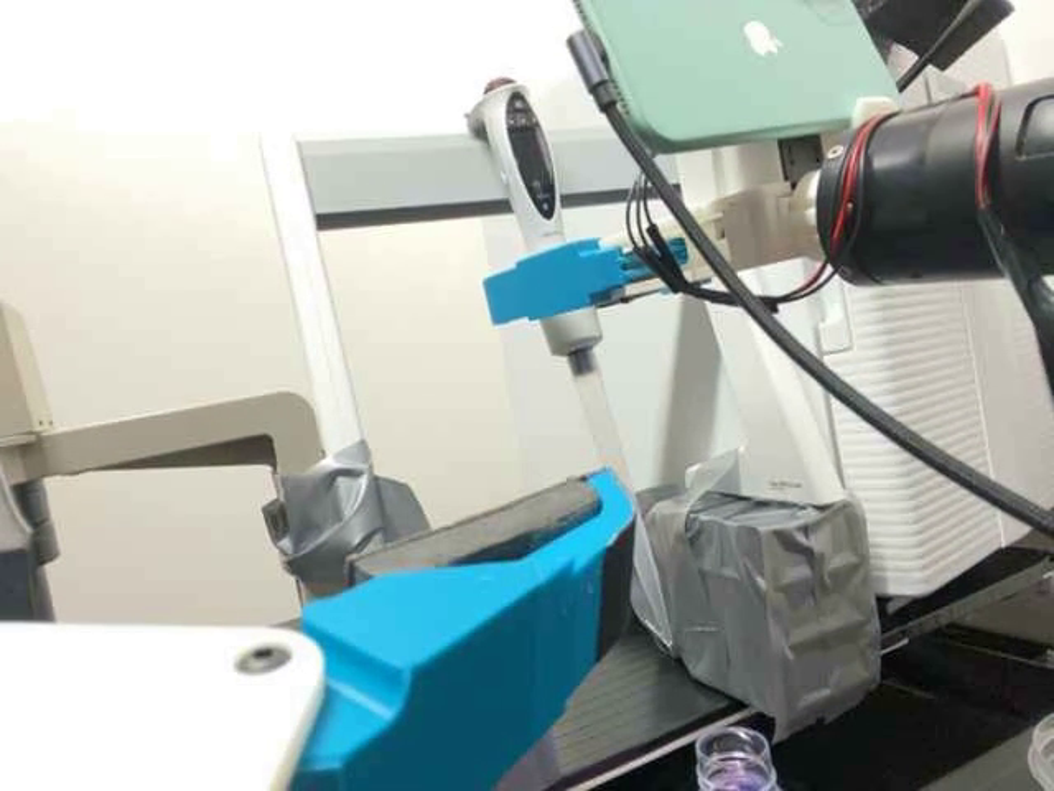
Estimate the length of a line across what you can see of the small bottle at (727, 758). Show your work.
True size ≈ 3.5 cm
Endpoints: (697, 758), (771, 758)
Apparent size = 771 − 697 = 74 px
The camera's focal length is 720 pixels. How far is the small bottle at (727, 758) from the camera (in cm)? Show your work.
Distance from the camera = focal length × true size / apparent size = 720 × 3.5 / 74 = 34.1 cm
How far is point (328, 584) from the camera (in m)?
0.35
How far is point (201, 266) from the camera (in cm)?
65.1
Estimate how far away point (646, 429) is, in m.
0.61
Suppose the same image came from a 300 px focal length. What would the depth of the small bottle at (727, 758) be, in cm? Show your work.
Distance from the camera = focal length × true size / apparent size = 300 × 3.5 / 74 = 14.2 cm
